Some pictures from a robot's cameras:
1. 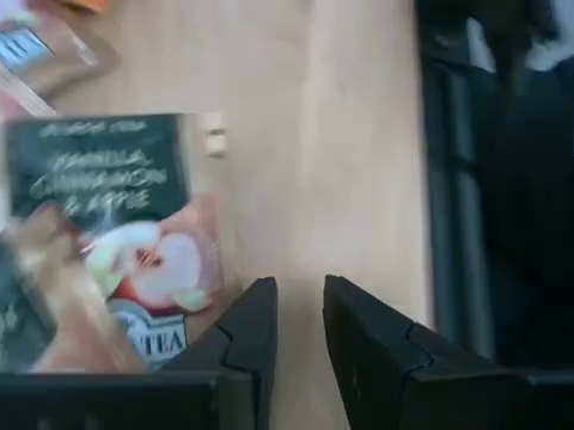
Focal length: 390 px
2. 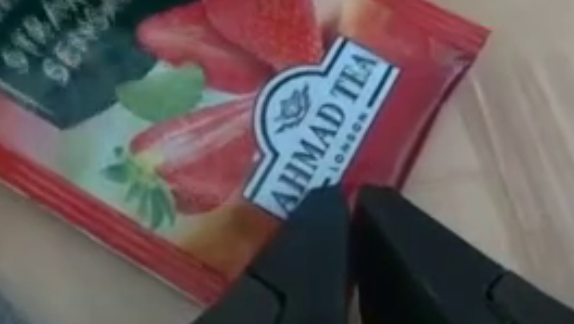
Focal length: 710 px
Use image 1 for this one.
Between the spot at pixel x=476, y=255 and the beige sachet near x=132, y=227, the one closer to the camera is the beige sachet near x=132, y=227.
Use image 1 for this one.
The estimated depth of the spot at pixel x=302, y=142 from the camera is one hundred eighteen millimetres.
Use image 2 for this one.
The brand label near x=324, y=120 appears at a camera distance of one hundred eighteen millimetres.
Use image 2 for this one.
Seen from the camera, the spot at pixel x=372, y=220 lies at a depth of ninety-four millimetres.
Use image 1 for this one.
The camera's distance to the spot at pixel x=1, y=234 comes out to eighty-two millimetres.
